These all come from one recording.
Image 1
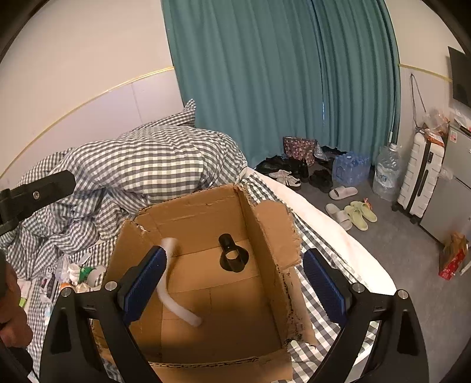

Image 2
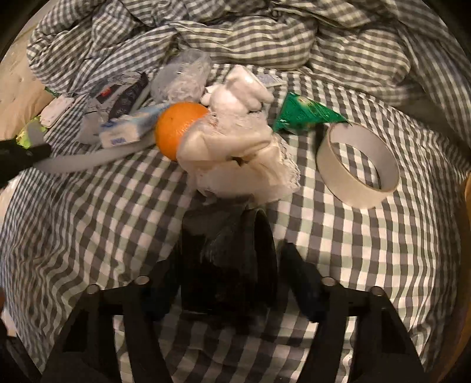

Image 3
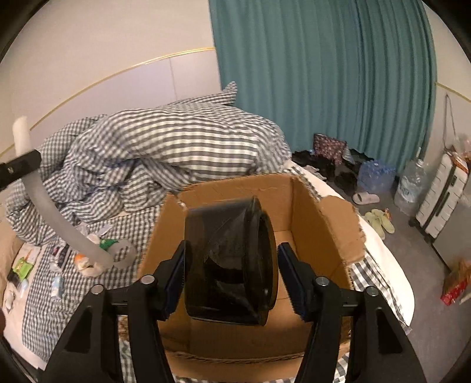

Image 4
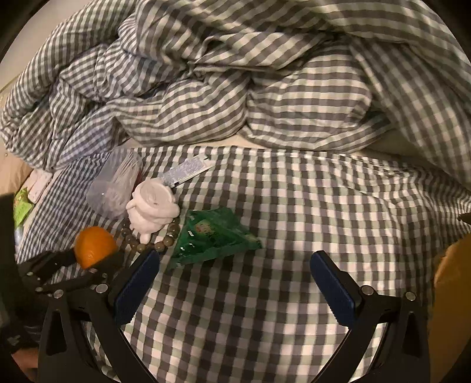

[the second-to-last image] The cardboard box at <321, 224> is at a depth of 22.7 centimetres.
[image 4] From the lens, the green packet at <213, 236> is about 14.8 centimetres away.
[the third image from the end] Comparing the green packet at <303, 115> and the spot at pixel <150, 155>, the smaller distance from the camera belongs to the green packet at <303, 115>.
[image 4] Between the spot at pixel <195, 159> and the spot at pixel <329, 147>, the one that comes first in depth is the spot at pixel <329, 147>.
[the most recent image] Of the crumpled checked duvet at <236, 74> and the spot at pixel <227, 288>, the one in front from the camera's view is the spot at pixel <227, 288>.
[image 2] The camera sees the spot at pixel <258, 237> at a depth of 9.8 centimetres.
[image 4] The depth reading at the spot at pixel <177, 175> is 23.4 centimetres.
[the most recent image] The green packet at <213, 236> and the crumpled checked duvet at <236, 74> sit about 20.4 centimetres from each other.
